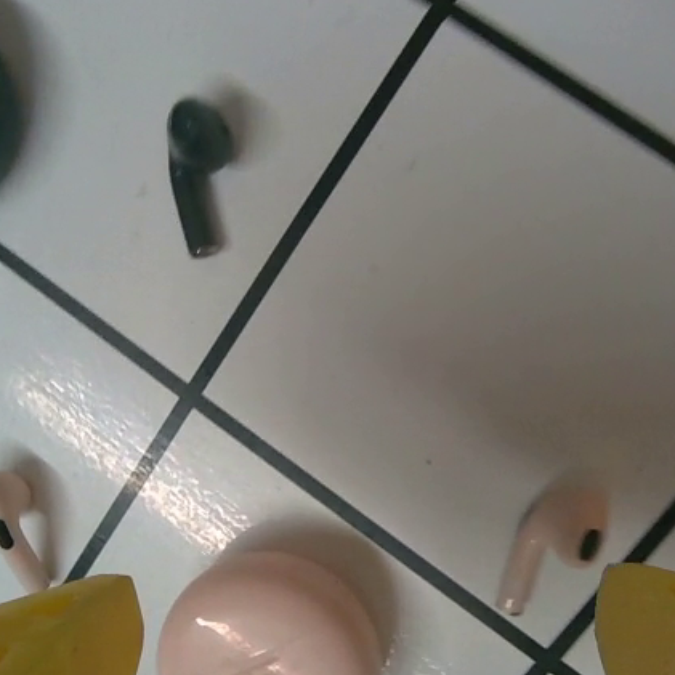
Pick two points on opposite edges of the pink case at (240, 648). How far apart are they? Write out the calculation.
Physical size ≈ 4.9 cm
Opposite edges: (157, 648), (380, 648)
Size in the image = 380 − 157 = 223 px
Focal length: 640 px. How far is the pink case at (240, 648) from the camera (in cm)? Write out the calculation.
Depth = focal length × physical size ÷ size in the image = 640 × 4.9 ÷ 223 = 14.1 cm
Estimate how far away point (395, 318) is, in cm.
13.7
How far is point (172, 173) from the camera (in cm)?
13.8
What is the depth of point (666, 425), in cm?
12.9
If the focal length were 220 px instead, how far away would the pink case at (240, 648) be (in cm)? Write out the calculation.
Depth = focal length × physical size ÷ size in the image = 220 × 4.9 ÷ 223 = 4.8 cm
